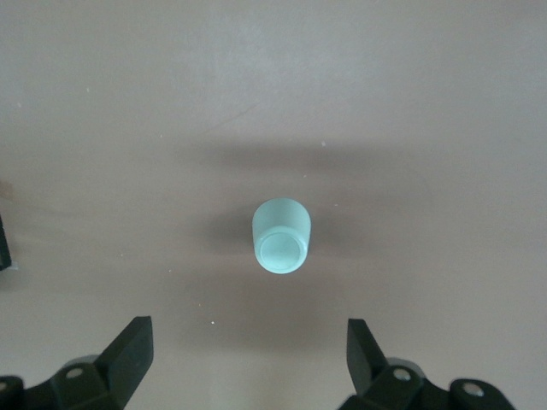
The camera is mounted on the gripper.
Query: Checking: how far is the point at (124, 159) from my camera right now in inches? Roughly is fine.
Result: 16 in
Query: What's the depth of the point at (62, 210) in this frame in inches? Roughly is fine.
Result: 17 in
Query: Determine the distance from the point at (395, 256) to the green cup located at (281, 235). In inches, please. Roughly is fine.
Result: 7 in
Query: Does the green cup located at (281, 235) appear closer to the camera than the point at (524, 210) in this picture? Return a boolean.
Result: true
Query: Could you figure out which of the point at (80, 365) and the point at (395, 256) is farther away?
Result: the point at (395, 256)
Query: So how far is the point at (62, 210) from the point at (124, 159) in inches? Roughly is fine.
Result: 5 in
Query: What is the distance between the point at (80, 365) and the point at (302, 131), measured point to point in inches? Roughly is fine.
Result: 13 in
